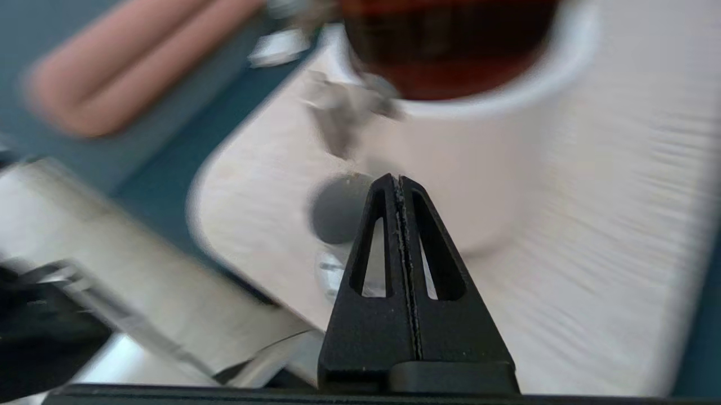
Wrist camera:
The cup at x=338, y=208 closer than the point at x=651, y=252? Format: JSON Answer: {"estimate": true}
